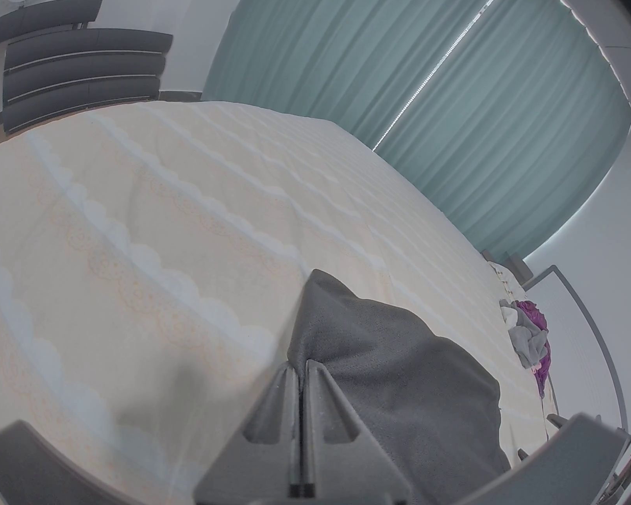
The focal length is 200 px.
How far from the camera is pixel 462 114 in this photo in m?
1.058

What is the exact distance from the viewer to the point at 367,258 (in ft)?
0.754

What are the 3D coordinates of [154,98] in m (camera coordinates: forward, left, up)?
(1.064, 1.225, 1.235)

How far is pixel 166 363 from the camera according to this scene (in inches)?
2.81

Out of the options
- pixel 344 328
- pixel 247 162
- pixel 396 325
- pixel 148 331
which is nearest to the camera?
pixel 148 331

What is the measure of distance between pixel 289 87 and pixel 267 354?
1.827 meters

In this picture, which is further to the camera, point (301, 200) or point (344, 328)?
point (301, 200)

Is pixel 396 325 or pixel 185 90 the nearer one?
pixel 396 325

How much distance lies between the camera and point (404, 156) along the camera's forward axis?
1.349 m

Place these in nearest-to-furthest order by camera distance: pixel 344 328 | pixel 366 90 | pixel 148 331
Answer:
pixel 148 331 < pixel 344 328 < pixel 366 90

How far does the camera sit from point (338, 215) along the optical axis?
0.857 feet

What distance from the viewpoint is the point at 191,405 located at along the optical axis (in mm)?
66

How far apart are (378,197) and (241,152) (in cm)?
30.3

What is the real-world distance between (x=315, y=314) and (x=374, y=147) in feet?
5.124

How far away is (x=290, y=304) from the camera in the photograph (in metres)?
0.135

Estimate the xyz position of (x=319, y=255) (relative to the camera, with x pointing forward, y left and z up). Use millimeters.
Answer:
(187, -3, -2)

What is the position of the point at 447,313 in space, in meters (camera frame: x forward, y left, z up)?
(0.276, -0.207, -0.092)

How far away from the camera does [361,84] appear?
1.178 meters

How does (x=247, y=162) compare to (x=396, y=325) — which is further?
(x=247, y=162)

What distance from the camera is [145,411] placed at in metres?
0.053

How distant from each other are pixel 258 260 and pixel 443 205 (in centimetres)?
171.6

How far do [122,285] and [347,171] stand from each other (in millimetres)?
459

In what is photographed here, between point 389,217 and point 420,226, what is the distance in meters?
0.182
